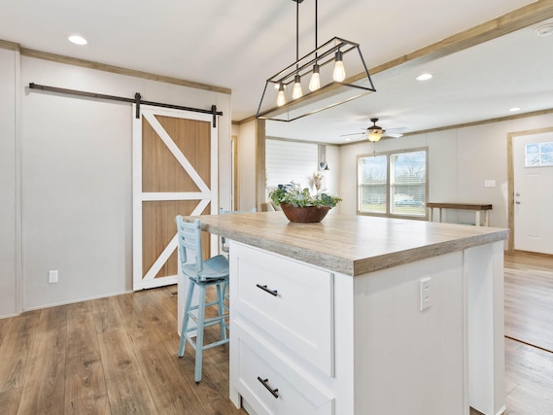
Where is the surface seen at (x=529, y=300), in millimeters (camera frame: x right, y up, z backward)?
(2647, -980, -3391)

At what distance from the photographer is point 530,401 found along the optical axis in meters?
1.77

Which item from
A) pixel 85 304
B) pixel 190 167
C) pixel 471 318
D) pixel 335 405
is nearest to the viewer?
pixel 335 405

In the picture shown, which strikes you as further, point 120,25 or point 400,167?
point 400,167

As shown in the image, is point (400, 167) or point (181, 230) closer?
point (181, 230)

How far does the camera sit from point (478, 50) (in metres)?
3.21

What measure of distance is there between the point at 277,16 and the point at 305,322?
245cm

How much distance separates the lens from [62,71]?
3.19 meters

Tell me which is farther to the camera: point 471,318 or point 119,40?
point 119,40

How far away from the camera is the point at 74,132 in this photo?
10.6 ft

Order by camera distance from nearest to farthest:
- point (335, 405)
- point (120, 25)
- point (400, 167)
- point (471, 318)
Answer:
point (335, 405) < point (471, 318) < point (120, 25) < point (400, 167)

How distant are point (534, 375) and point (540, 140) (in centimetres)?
518

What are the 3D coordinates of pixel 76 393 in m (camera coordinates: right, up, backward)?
(-1.17, -1.08, -1.79)

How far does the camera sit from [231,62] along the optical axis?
3.47m

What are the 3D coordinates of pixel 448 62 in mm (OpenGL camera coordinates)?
(1879, 1586, -3506)

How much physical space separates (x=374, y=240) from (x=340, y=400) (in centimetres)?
61

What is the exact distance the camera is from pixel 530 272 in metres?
4.54

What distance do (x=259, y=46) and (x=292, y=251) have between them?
8.56 ft

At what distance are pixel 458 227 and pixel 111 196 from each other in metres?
3.33

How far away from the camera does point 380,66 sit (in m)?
3.64

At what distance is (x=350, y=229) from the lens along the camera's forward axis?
168 centimetres

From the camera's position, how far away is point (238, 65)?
3557 mm

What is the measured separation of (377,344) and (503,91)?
492cm
